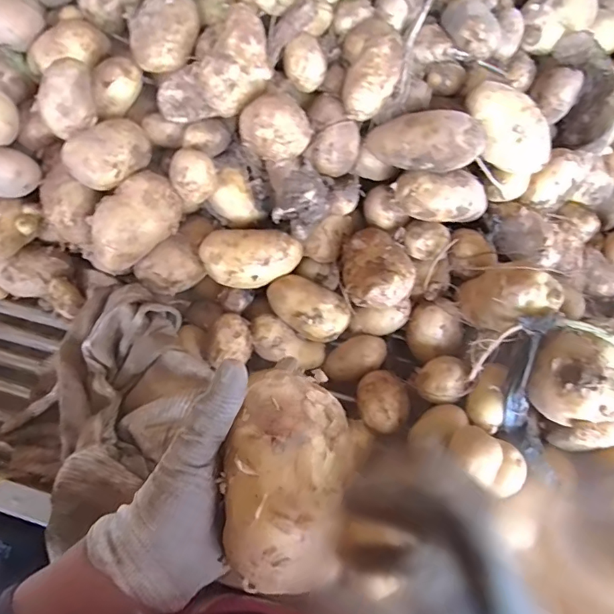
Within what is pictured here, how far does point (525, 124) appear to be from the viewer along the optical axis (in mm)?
442

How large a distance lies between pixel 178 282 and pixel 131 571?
296mm

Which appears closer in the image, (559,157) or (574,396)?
(574,396)

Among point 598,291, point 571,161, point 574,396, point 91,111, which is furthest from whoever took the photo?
point 598,291

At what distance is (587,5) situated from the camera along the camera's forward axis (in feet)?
1.725

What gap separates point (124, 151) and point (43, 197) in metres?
0.106

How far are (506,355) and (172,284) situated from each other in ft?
1.168

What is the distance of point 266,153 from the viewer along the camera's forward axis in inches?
17.21

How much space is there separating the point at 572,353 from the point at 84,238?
18.70 inches

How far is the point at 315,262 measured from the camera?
20.61 inches

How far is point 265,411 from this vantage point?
0.264 metres

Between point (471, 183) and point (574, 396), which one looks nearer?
point (574, 396)

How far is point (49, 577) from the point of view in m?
0.259

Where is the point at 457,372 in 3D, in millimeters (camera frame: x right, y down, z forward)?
(152, 66, 464)

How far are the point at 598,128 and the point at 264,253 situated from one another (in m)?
0.382

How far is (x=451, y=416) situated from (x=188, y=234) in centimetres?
32.5

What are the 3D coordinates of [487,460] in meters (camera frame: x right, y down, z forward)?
(0.155, 0.132, 0.396)

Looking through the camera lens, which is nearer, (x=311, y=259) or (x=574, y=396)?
(x=574, y=396)

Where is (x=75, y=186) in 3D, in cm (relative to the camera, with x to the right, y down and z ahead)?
(-23.2, -12.0, 46.1)

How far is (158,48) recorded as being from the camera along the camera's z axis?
0.449m

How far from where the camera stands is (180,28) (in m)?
0.451

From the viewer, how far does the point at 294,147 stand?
43.7 centimetres

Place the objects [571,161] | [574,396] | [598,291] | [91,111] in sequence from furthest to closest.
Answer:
1. [598,291]
2. [571,161]
3. [91,111]
4. [574,396]
